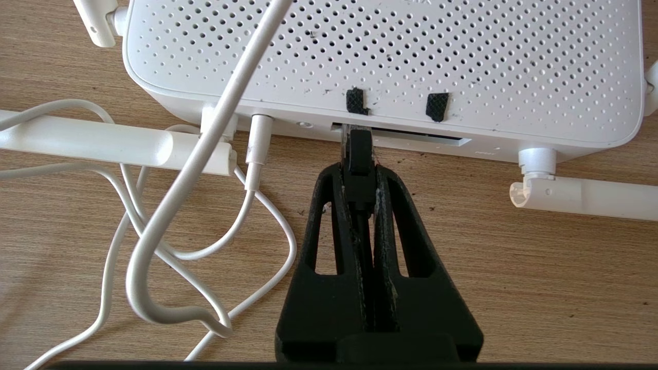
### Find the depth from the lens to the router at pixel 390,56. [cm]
Roughly 14.2 cm from the viewpoint.

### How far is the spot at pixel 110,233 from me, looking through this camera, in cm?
Close to 17.1 cm.

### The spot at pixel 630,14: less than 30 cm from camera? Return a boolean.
True

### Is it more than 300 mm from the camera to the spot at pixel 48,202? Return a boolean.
False

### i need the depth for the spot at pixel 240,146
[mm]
Close to 178 mm.

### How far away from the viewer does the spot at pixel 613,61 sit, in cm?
14.8 cm from the camera.

